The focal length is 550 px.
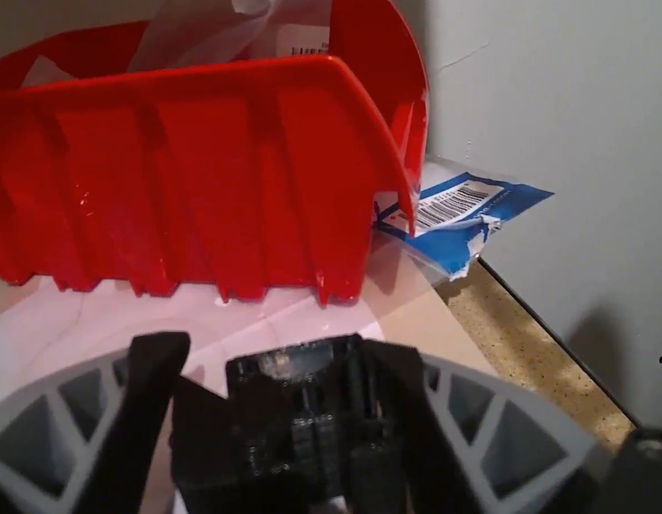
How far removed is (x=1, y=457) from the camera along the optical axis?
0.076m

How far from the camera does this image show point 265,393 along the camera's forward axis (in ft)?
0.360

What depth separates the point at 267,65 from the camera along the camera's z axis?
117 mm

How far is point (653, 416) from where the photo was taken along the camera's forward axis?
73.3 centimetres

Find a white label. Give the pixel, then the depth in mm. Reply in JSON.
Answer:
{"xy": [304, 40], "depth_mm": 169}

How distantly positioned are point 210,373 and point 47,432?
63mm

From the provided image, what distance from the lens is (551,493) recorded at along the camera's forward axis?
0.256 ft

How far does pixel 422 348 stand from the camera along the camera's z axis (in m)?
0.150

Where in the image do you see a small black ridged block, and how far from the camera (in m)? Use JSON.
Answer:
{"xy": [280, 444], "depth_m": 0.099}

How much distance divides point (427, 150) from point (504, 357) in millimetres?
230

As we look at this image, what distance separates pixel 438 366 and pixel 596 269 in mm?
488

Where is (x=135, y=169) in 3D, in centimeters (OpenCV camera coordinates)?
(-5.3, -2.3, 14.3)

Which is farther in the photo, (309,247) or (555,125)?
(555,125)

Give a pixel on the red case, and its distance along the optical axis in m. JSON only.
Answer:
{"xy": [172, 179], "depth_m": 0.145}

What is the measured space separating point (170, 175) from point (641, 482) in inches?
4.84

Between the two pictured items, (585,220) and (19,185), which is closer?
(19,185)

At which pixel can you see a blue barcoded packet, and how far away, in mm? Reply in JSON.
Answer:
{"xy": [476, 201], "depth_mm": 197}

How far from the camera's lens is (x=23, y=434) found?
0.266 feet

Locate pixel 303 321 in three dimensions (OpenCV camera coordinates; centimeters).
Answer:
(-0.7, 1.9, 16.3)

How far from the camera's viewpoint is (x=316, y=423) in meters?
0.102

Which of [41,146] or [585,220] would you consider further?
[585,220]
